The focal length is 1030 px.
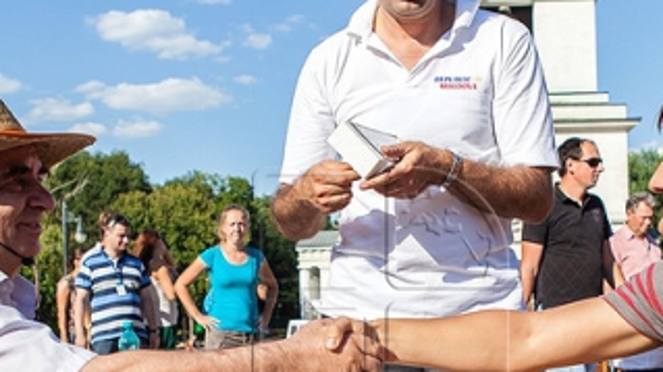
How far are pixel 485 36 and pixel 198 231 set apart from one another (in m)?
37.7

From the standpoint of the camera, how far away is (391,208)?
298 cm

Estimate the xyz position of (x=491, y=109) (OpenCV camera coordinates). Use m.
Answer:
(0.48, -0.23, 3.12)

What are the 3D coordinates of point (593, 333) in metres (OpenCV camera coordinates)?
(0.66, 0.37, 2.55)

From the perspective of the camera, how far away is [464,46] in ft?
10.2

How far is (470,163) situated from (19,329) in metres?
1.31

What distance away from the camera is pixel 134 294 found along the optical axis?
9076mm

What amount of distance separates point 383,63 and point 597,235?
4328mm

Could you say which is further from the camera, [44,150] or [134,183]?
[134,183]

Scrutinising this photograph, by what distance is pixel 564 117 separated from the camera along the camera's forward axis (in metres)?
28.4

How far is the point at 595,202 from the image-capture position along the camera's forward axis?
722 cm

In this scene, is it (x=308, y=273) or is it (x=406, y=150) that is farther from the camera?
(x=308, y=273)

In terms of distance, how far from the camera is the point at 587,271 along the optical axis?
694 cm

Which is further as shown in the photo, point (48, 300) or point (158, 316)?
point (48, 300)

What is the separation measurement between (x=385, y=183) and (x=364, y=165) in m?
0.07

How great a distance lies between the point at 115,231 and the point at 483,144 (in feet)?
21.0

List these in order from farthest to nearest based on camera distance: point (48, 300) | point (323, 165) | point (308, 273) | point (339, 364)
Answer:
point (48, 300) → point (308, 273) → point (323, 165) → point (339, 364)

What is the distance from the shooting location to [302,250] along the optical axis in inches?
157

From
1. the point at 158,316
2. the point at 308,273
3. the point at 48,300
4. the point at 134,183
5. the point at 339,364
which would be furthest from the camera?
the point at 134,183

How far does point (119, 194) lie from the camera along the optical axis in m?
61.8

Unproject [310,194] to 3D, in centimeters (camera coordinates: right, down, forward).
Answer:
(-5, 2, 279)

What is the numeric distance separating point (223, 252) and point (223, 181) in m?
2.15

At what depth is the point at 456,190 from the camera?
9.43ft
